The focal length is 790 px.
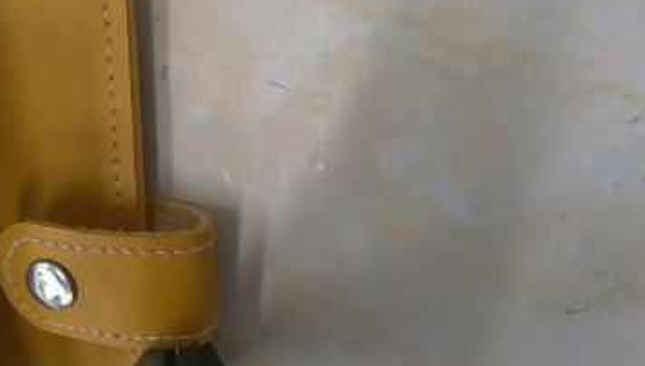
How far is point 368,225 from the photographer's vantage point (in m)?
0.13

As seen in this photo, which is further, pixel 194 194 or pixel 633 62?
pixel 194 194

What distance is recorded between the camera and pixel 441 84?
0.12m

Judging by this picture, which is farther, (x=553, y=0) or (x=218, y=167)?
(x=218, y=167)

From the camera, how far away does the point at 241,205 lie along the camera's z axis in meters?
0.14

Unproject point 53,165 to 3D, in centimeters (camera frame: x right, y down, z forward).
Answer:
(-4.8, -0.3, 13.6)

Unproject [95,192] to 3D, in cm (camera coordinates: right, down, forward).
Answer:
(-4.0, 0.2, 13.6)

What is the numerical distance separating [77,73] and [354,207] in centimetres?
5.1

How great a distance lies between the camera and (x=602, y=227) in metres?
0.12

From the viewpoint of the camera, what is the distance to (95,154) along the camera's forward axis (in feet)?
0.44

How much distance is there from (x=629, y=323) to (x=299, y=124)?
0.06 m

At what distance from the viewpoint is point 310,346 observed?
14.1 centimetres

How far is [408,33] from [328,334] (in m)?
0.05

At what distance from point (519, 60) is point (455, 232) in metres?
0.03

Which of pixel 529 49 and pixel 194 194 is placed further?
pixel 194 194

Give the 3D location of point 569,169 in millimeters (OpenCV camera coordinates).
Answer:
(35, -2, 120)

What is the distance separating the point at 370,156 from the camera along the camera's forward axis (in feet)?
0.42

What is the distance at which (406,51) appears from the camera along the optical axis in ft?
0.40

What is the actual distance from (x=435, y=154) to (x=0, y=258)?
0.254 ft

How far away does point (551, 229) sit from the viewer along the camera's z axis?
12.4 centimetres

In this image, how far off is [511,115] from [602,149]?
0.01 meters
